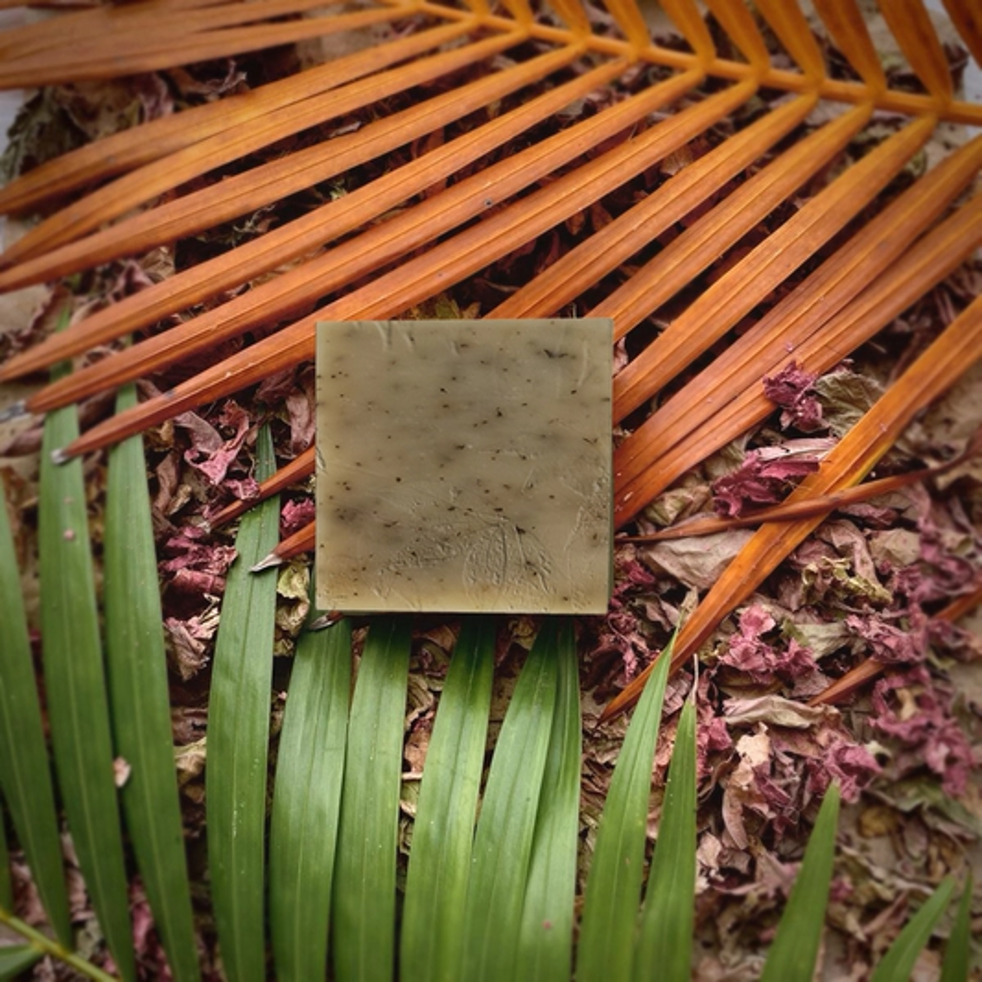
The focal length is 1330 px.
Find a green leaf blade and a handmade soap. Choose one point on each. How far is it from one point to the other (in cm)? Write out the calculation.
Green leaf blade: at (310, 800), depth ≈ 30.9 cm
Handmade soap: at (465, 467), depth ≈ 30.8 cm
Difference in the image plane ≈ 8.5 cm
Depth difference = 30.9 − 30.8 = 0.1 cm
Distance = √(difference in the image plane² + depth difference²) = √(8.5² + 0.1²) = 8.5 cm
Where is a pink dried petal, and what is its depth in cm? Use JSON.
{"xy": [758, 483], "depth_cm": 30.8}
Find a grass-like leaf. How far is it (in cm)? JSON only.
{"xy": [78, 689], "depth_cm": 31.4}
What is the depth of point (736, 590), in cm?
30.7
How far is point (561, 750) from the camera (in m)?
0.307
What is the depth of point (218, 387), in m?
0.318
